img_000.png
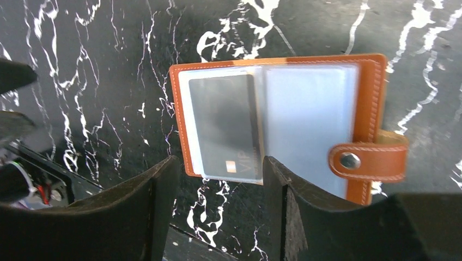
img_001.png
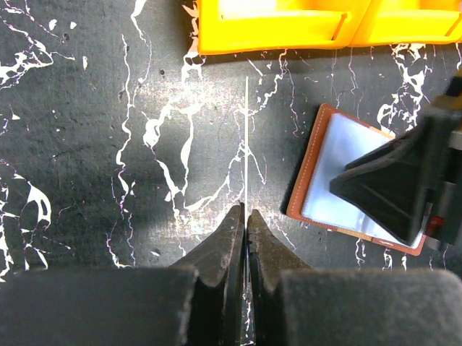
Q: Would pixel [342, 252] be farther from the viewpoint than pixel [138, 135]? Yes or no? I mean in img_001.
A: Yes
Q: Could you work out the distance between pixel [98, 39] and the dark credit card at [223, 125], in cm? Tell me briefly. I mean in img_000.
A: 15.5 cm
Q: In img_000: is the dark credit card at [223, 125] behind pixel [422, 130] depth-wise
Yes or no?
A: Yes
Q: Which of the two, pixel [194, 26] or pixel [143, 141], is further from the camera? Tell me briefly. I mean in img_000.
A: The farther one is pixel [143, 141].
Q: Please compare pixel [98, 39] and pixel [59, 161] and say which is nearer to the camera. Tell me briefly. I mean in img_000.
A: That's pixel [98, 39].
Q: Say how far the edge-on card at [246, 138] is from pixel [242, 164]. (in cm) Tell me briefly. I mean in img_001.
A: Somewhere around 2.1 cm.
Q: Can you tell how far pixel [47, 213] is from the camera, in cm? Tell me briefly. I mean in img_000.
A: Depth: 4.2 cm.
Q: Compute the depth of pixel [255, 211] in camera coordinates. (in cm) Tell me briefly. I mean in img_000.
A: Maybe 21.9 cm.
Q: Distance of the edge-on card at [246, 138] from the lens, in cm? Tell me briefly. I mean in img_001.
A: That's 25.6 cm.
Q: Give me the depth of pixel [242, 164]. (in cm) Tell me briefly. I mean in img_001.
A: It's 25.7 cm away.
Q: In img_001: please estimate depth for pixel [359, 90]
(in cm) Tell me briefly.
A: 28.4 cm.
